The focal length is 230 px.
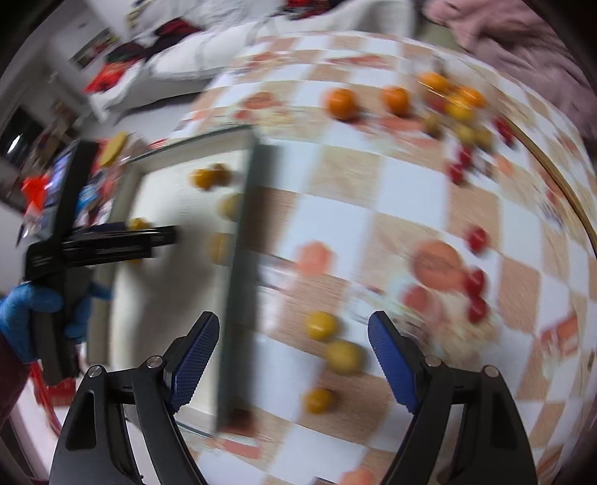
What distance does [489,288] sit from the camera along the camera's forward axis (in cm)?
14.2

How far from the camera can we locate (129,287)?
224mm

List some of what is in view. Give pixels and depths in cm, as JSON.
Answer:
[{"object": "tray", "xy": [243, 238], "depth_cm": 20.3}]

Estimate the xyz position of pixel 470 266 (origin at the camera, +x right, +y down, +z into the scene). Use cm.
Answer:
(15.1, 1.0, 15.2)

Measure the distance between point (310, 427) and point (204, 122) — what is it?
393mm

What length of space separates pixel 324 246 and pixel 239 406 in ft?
0.52

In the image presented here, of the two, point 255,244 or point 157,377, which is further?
point 255,244

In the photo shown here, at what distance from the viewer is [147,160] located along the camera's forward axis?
258 millimetres

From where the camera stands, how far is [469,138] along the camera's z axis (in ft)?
0.53

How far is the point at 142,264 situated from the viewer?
0.748ft

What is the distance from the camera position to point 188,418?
0.15 meters

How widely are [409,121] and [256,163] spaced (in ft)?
0.59

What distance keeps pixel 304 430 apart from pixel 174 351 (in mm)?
139

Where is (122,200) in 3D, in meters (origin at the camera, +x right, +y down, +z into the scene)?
(-0.243, -0.077, 0.254)

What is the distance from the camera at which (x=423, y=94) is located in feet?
0.57

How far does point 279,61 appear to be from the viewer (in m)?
0.30

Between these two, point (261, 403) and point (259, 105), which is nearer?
point (261, 403)

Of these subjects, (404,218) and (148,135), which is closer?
(404,218)
